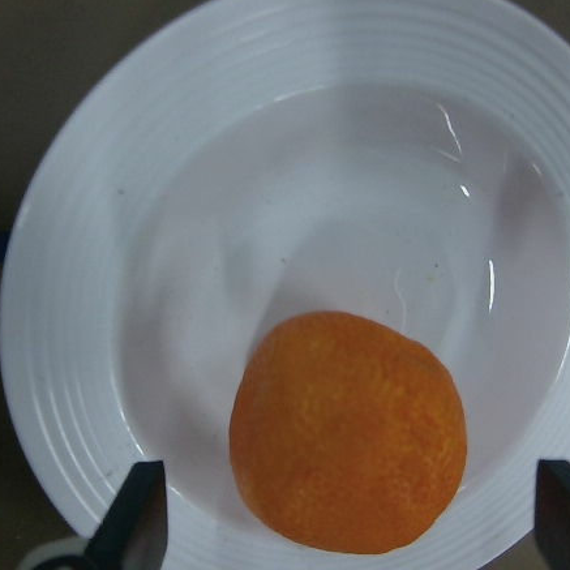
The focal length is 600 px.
What gripper opening do I need for the orange seen at column 348, row 438? Measure in centimeters. Just the number. 7.5
Of the orange seen at column 348, row 438 and the plate seen at column 375, row 142, which is a longer way from the camera? plate
In three-dimensional space, how far apart are the orange seen at column 348, row 438 and the plate seen at column 375, row 142? Measure in centimeters. Just the number. 9.4
